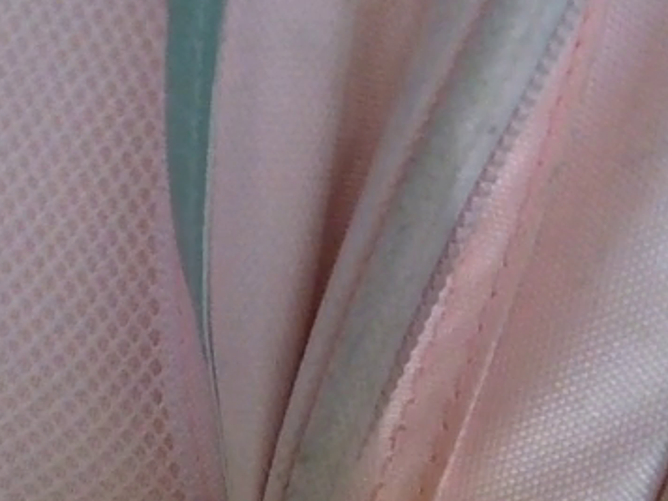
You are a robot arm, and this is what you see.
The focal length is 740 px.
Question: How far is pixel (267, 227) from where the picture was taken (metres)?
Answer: It's about 0.085 metres away.

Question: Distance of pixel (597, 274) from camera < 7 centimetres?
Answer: No.

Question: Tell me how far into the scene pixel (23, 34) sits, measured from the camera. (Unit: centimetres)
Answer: 8.6 centimetres, roughly.

